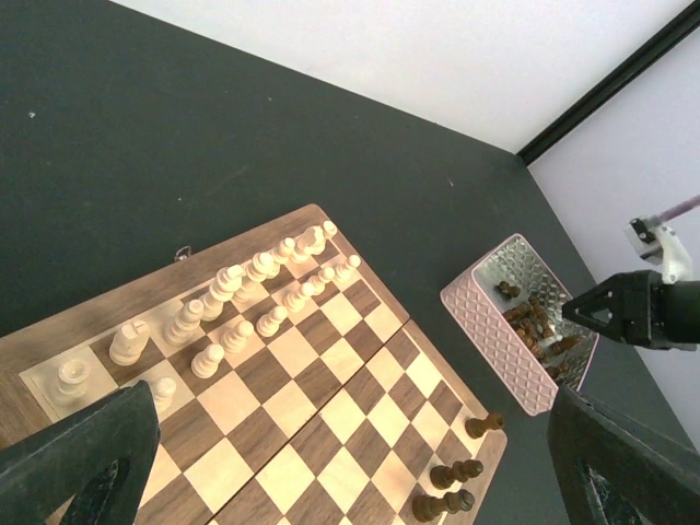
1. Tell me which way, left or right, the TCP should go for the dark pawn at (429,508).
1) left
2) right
2) right
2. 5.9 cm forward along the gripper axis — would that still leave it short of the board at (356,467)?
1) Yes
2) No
1) Yes
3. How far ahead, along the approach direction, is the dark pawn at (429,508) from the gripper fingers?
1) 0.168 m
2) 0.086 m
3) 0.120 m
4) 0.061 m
3) 0.120 m
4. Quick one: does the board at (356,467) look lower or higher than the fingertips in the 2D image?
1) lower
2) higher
1) lower
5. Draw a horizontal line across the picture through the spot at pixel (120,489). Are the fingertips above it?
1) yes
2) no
1) yes
